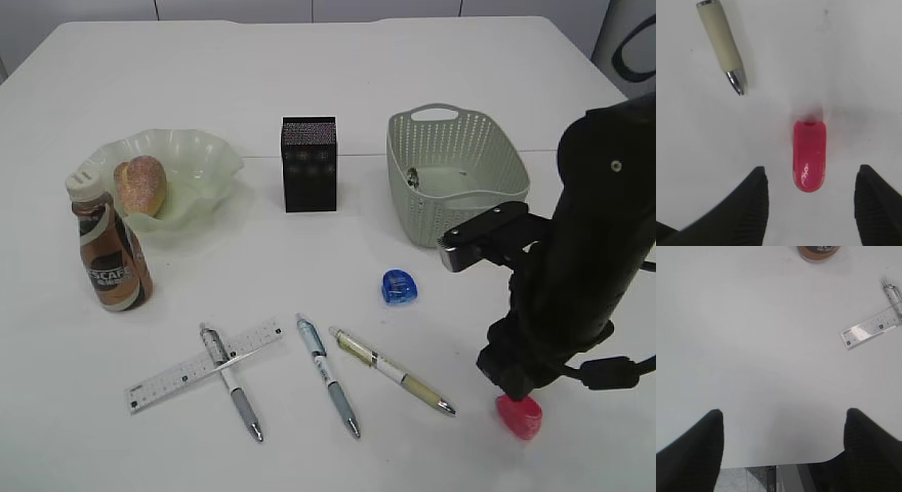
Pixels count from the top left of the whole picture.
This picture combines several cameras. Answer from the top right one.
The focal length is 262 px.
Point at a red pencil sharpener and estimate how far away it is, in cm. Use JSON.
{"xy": [810, 154], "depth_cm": 14.9}
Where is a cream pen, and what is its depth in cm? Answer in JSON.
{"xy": [722, 43], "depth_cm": 15.1}
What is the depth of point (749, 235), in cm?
8.8
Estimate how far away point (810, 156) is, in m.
0.15
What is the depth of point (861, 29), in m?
0.16
